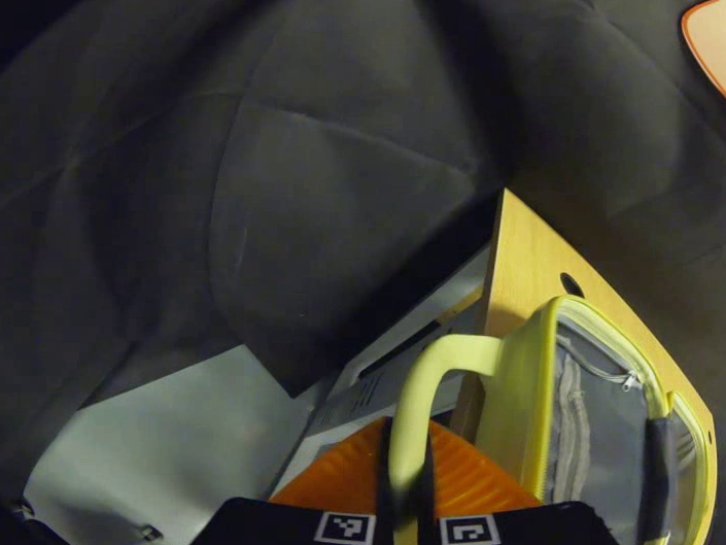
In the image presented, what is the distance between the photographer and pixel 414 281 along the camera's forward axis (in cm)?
66.2

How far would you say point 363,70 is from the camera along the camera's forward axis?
35.6cm

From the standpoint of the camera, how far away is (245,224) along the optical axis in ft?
1.669

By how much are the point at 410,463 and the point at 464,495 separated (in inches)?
1.01

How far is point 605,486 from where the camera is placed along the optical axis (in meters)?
0.142

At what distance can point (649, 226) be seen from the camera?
14.82 inches

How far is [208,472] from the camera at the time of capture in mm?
561

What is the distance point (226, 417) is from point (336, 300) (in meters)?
0.429

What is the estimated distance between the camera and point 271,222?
20.22 inches

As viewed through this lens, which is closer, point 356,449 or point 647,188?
point 356,449

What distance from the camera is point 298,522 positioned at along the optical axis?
5.9 cm

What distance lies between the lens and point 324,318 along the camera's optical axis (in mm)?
709

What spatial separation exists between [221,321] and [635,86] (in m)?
0.909

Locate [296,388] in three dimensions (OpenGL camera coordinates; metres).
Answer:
(-0.187, -0.348, -0.820)

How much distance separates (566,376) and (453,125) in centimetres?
40.0

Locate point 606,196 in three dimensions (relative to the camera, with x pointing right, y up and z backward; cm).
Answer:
(36.5, 14.2, -39.3)

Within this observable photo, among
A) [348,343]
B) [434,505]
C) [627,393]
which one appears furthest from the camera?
[348,343]

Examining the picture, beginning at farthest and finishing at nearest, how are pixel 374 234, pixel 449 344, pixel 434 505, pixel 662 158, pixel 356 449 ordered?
pixel 374 234
pixel 662 158
pixel 449 344
pixel 356 449
pixel 434 505

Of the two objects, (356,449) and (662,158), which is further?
(662,158)

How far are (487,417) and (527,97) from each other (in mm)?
433

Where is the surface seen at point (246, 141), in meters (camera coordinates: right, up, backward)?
(-0.167, 0.207, -0.409)

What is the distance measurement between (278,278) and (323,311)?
140 mm

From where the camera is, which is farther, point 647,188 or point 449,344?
point 647,188
